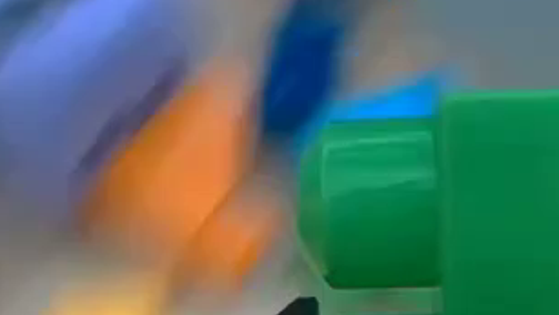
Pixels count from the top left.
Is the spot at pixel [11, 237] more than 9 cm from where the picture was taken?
Yes.
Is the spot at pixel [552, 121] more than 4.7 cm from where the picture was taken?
Yes.
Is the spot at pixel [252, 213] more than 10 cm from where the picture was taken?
Yes.
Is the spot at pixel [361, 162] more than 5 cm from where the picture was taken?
Yes.
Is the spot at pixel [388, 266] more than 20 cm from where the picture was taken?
No.
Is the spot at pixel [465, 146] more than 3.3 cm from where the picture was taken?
Yes.
